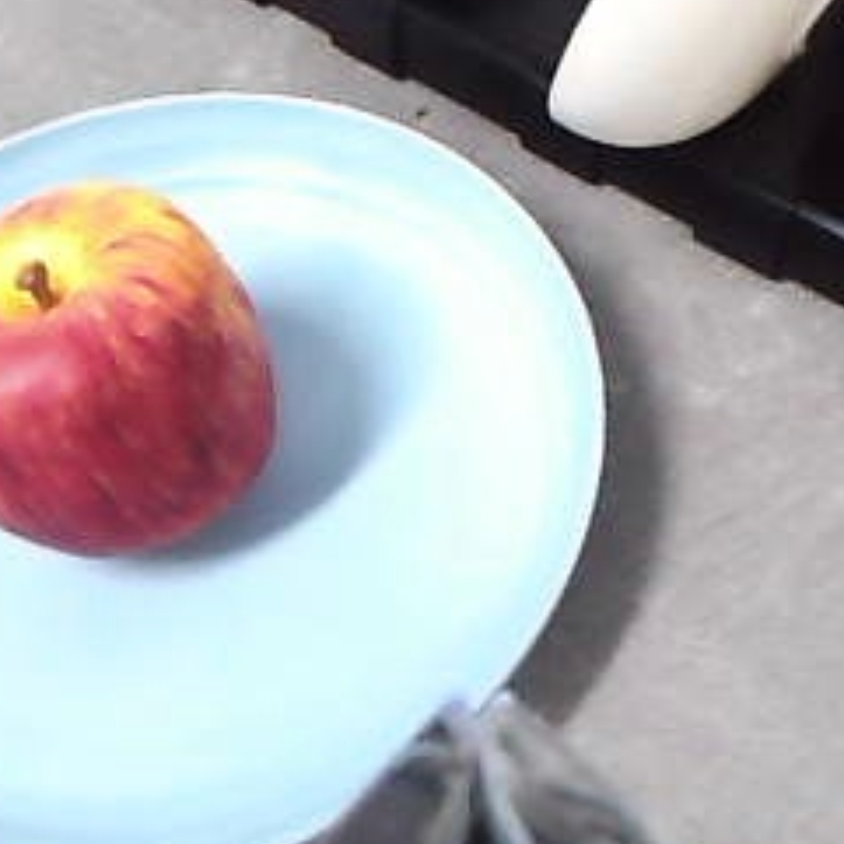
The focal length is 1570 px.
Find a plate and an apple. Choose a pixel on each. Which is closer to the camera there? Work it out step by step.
Plate: at (344, 555), depth ~ 33.4 cm
Apple: at (78, 369), depth ~ 28.7 cm
Comparison: 28.7 < 33.4
Closer: apple
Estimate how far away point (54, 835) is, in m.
0.306
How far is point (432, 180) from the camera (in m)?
0.368
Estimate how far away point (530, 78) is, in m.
0.380
